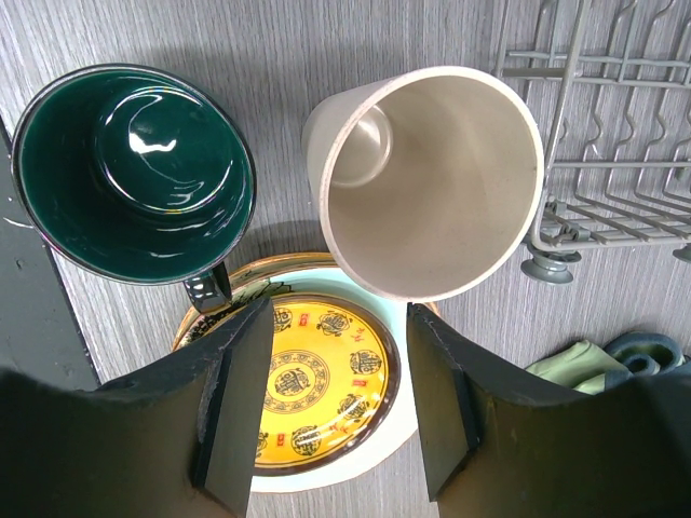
Query: Going sideways from the right border of the picture to the dark green mug, would the path cross the beige cup's horizontal position?
Result: yes
Query: Were the dark green mug exchanged with an item placed at the very middle of the picture, in which direction, left or right, would the dark green mug be carried?
Result: right
Query: If I slice the image with a vertical cut through the gripper, which piece, left or right, would contain the beige cup?
Result: right
